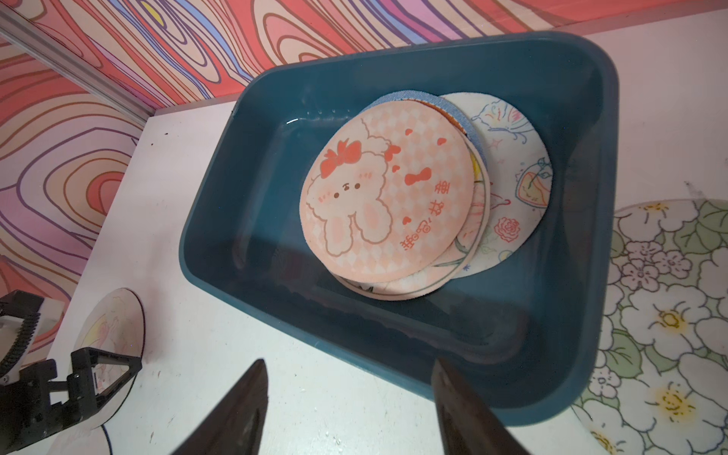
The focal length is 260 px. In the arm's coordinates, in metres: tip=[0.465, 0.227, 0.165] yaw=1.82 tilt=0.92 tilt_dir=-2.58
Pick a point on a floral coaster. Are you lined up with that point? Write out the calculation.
Floral coaster: pixel (650, 406)
Spot straight below the gripper: (408, 357)
Error right in the image ~ 0.147 m
Error up in the image ~ -0.024 m
Image right, in the arm's axes = (cos(yaw), sin(yaw)) = (cos(1.82), sin(1.82)) = (-0.247, 0.969)
Image up, in the arm's axes = (-sin(yaw), cos(yaw)) = (-0.969, -0.247)
Move = error right * image right + error up * image up = 0.147 * (-0.247, 0.969) + (-0.024) * (-0.969, -0.247) = (-0.013, 0.148) m
Goal = tip + move = (0.465, 0.227) + (-0.013, 0.148) = (0.452, 0.375) m
Distance to move = sqrt((-0.013)**2 + 0.148**2) = 0.149 m
Lined up (within 0.02 m)? 0.149 >= 0.02, so no
